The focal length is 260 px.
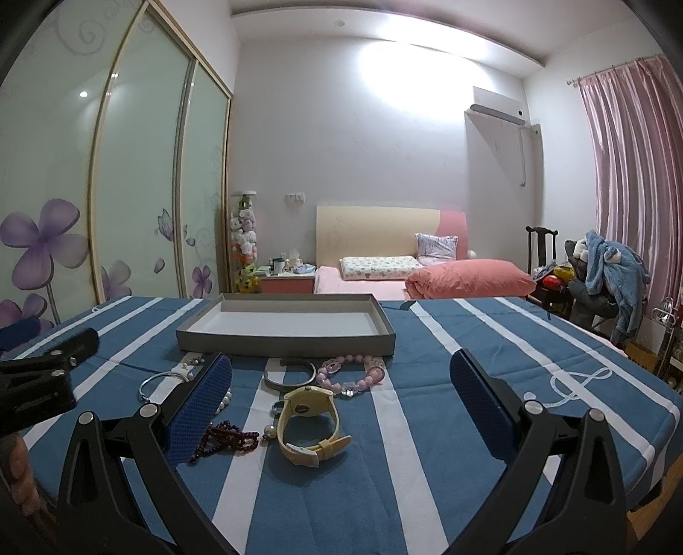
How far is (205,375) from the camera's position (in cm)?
8.2

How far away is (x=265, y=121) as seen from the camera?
7.117ft

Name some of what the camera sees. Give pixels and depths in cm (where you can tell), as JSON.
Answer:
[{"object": "yellow watch", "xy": [310, 421], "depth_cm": 23.0}, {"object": "grey tray", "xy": [278, 340], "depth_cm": 34.1}, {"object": "cloth", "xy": [512, 342], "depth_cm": 37.1}, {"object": "silver bangle", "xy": [160, 380]}, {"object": "grey cuff", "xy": [289, 377], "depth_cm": 30.7}, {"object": "pink pillow", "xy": [465, 278], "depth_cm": 128.3}]

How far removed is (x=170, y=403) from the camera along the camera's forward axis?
0.212 feet

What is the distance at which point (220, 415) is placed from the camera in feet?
0.73

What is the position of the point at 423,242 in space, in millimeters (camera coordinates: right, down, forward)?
(748, -318, 2320)

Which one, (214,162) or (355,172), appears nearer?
(214,162)

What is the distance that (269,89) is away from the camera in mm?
2095

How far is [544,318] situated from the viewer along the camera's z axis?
0.46 metres

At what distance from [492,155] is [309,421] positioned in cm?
308.3

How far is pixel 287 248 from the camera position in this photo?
7.955 ft

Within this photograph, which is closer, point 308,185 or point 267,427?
point 267,427

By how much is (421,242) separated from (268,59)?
2526 millimetres

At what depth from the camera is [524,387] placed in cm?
25.0

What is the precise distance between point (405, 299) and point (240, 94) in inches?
98.76

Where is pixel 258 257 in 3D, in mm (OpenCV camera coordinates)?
(-794, -189, 2422)

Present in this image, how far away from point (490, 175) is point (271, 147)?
2.28 metres

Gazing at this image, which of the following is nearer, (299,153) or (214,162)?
(214,162)
